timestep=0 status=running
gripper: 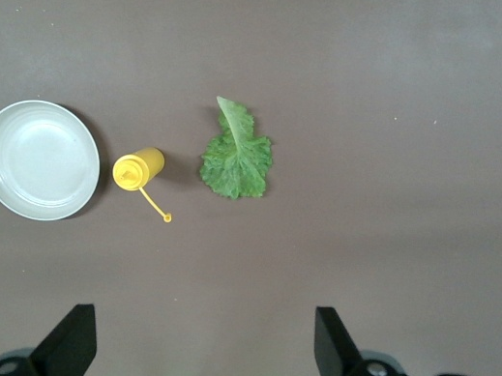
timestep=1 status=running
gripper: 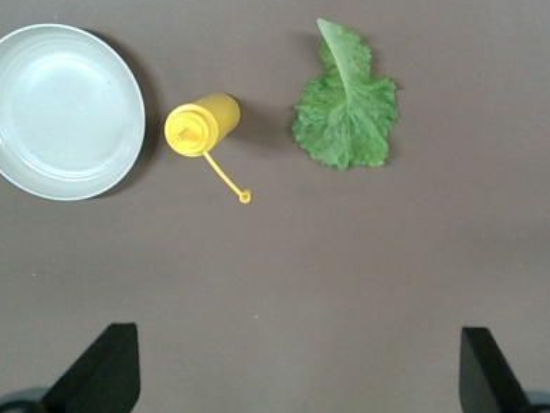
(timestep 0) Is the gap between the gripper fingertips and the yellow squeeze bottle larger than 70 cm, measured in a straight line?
Nope.
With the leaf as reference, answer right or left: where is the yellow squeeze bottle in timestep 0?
Left.
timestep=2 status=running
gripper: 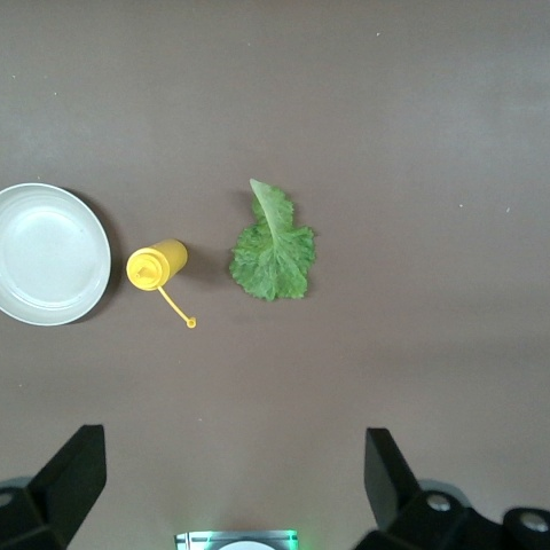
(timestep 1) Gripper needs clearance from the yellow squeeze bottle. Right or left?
Right.
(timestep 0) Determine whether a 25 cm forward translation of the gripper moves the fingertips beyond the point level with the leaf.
Nope.
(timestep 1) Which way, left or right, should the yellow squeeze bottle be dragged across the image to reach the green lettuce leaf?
Right.
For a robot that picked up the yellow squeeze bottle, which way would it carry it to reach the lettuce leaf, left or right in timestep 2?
Right.
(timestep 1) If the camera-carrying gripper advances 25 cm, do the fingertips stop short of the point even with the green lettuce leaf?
Yep.
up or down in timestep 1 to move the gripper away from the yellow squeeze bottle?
Down.
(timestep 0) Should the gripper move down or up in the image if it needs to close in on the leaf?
Up.
